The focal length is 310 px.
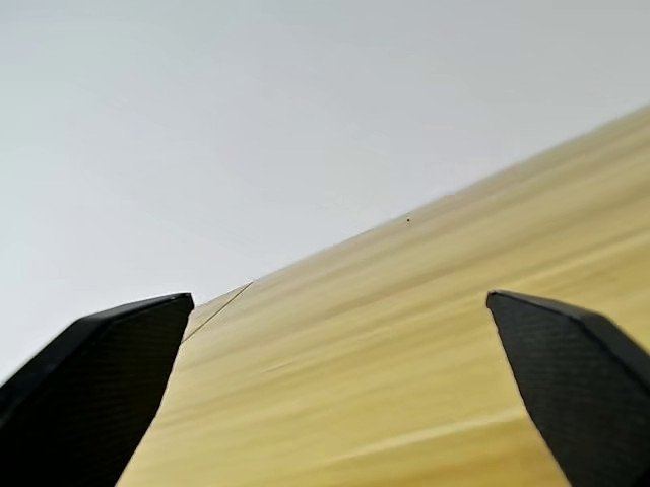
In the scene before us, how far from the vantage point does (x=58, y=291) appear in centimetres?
67.7

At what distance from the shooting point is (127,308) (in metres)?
0.073

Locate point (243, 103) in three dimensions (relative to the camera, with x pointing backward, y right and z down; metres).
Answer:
(-0.510, -0.142, -0.261)

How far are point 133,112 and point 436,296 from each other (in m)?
0.582

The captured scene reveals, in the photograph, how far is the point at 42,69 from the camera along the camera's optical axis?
0.518 meters

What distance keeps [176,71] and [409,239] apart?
46.6 cm

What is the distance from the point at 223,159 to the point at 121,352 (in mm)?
539

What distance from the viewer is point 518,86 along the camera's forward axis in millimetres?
459

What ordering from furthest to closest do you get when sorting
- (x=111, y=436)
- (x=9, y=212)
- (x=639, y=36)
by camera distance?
(x=9, y=212) → (x=639, y=36) → (x=111, y=436)

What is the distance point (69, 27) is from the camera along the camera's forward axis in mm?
494

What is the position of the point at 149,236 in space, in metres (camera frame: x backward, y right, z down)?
(-0.614, -0.358, -0.049)

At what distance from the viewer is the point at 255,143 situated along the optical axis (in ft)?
1.740

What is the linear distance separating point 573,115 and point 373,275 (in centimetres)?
40.0

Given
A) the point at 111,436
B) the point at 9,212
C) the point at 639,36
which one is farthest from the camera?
the point at 9,212

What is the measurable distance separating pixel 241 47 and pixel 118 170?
1.036ft

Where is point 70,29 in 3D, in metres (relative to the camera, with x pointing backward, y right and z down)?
(-0.495, -0.427, -0.382)

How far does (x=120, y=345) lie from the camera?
6.5 cm

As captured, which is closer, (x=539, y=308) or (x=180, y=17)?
(x=539, y=308)

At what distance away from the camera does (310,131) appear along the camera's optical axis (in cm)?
51.3

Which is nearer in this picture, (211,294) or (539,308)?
(539,308)

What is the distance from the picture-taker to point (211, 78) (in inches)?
19.76

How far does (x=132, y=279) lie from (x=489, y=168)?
0.723 metres

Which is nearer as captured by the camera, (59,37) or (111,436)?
(111,436)
